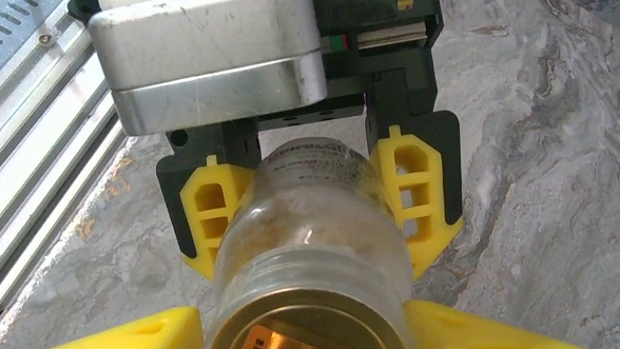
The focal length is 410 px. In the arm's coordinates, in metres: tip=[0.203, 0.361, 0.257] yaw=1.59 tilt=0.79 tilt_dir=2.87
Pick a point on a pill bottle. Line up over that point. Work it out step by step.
Pill bottle: at (308, 340)
Where the gripper would land: (301, 322)
Error right in the picture ≈ -0.005 m
Error up in the picture ≈ -0.002 m
Picture right, in the arm's axes = (cos(yaw), sin(yaw)) = (cos(1.59), sin(1.59)) = (-0.019, 1.000)
Picture up, in the arm's axes = (-sin(yaw), cos(yaw)) = (-1.000, -0.019)
Move = error right × picture right + error up × picture up = -0.005 × (-0.019, 1.000) + (-0.002) × (-1.000, -0.019) = (0.002, -0.005) m
Target = tip + move = (0.203, 0.361) + (0.002, -0.005) = (0.205, 0.356) m
Distance to move = √(0.002² + (-0.005)²) = 0.005 m
Lined up before moving (within 0.02 m)? 0.005 < 0.02, so yes
